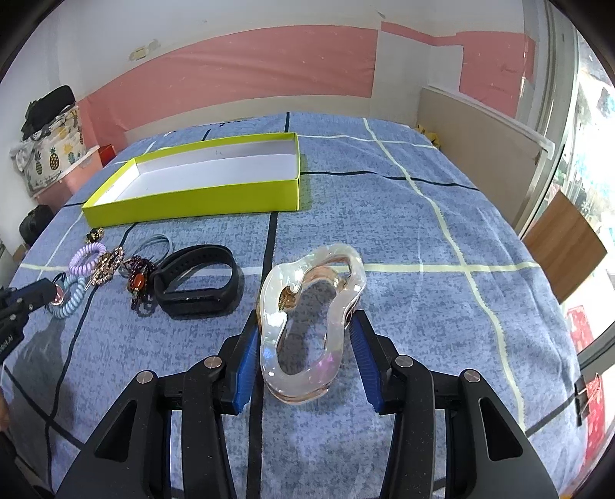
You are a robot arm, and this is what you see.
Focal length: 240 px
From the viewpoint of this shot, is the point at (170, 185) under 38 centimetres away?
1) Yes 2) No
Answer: 1
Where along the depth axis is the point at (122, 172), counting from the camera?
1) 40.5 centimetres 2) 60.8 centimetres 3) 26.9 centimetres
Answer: 3
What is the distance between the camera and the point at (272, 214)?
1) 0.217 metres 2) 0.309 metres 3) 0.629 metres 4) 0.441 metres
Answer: 1
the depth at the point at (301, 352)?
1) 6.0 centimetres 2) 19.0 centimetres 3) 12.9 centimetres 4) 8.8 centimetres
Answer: 3
